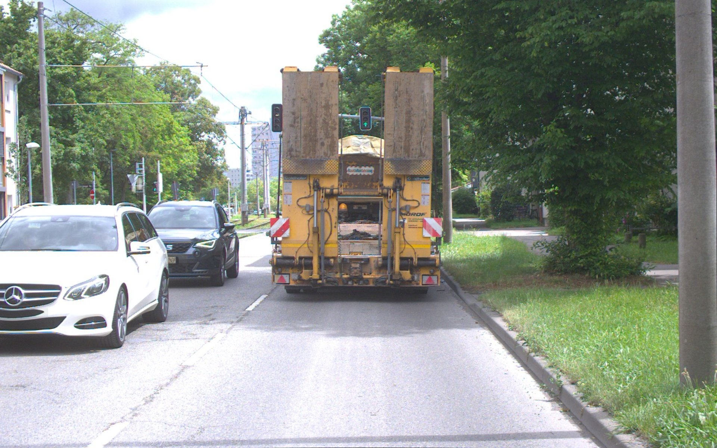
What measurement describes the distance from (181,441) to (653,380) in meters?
3.32

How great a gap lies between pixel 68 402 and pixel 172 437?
1.76 meters

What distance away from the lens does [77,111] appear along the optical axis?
2525 inches

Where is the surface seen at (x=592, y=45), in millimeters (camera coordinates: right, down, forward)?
(3210, -2354, 17407)

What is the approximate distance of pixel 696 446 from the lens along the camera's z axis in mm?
6783

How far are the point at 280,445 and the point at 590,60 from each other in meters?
13.0

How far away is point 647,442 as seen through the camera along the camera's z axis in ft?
24.6

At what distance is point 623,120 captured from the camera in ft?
62.8

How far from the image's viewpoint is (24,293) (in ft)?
41.5

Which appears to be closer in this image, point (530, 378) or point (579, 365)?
point (579, 365)

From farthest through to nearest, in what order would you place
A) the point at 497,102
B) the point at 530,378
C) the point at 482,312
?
the point at 497,102, the point at 482,312, the point at 530,378

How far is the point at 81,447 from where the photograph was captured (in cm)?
809

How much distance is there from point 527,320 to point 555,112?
685 cm

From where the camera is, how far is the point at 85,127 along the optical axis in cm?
6460

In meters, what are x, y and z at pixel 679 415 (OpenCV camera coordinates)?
(1.85, 1.12, 7.33)

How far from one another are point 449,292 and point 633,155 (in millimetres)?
3892

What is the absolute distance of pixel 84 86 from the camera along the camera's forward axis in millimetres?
65163

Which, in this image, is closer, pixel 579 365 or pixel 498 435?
pixel 498 435

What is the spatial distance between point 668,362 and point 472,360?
3205 millimetres

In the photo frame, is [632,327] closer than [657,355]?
No

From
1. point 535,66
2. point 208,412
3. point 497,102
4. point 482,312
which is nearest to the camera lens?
point 208,412

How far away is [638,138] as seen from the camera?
20.8m

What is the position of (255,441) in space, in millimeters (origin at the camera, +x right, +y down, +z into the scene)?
(-650, 1432, 8318)
